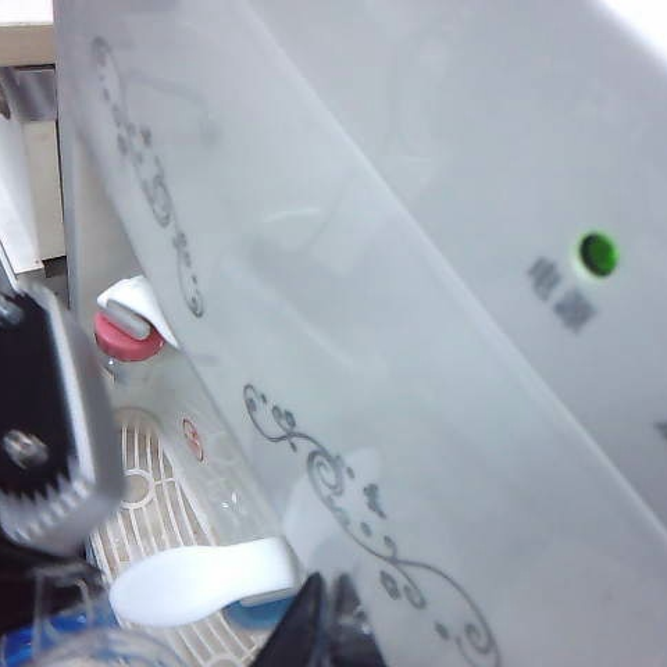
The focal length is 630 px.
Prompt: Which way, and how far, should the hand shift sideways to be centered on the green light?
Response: 3.4 cm to the right

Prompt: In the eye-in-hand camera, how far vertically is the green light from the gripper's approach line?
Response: 5.1 cm up

